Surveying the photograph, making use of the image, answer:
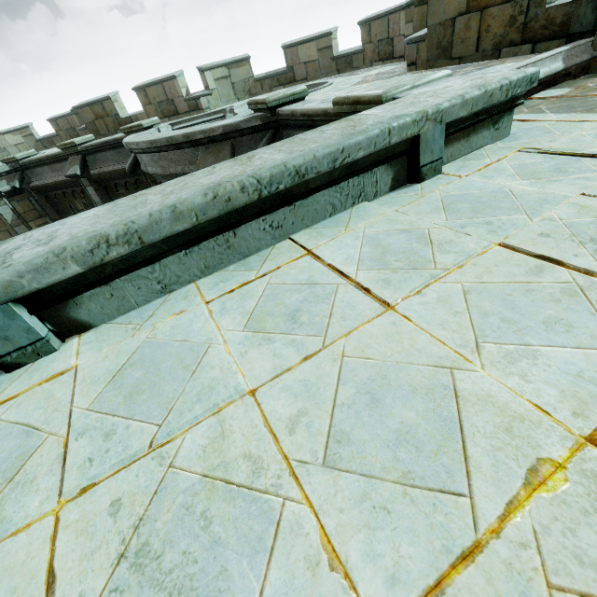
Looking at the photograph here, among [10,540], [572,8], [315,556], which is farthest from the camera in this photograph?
[572,8]

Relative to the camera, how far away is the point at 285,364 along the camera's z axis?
1.44 metres

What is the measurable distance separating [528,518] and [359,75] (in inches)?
474

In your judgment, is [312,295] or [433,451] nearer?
[433,451]

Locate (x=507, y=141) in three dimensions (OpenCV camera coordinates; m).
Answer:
(2.18, -1.64, 3.11)

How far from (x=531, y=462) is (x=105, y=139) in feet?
44.3

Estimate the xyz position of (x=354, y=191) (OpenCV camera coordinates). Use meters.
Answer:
(0.48, -0.92, 2.56)

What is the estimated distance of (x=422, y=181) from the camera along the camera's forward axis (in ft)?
9.06

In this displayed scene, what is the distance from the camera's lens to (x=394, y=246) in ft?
6.52

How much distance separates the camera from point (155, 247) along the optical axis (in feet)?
6.44

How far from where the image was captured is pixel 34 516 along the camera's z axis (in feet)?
3.73

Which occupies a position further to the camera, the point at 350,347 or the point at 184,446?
the point at 350,347

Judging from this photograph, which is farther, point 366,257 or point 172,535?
point 366,257

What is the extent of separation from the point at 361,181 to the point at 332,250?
2.75ft

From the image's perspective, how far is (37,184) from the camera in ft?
41.1

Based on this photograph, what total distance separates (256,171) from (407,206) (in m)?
1.24

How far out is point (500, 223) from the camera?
1.95 m

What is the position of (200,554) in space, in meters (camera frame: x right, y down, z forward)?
(-0.30, 0.79, 0.92)

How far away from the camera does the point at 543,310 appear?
4.40 ft

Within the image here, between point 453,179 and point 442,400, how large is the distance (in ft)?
7.47

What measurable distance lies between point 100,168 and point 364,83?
993 cm

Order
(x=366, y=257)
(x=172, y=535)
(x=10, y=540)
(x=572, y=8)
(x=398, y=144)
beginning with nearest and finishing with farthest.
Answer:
(x=172, y=535)
(x=10, y=540)
(x=366, y=257)
(x=398, y=144)
(x=572, y=8)

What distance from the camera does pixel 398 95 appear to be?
3324 millimetres
